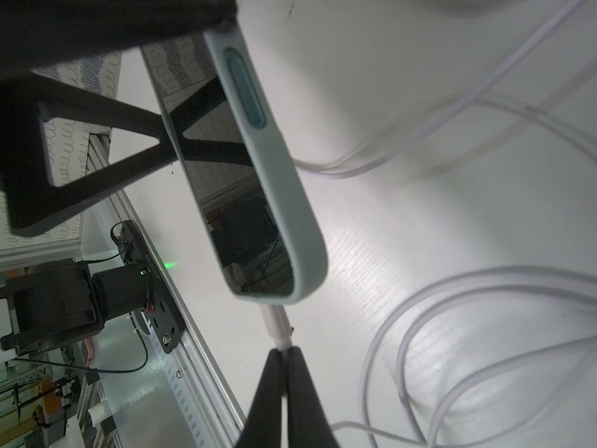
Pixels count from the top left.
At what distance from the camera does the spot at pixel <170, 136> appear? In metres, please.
0.127 metres
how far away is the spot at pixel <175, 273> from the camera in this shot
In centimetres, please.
32.8 centimetres
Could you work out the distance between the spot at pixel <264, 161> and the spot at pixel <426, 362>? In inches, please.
6.3 inches
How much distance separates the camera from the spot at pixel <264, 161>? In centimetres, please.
6.2 centimetres
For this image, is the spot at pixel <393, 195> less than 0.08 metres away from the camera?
No
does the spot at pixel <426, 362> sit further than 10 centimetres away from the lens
Yes
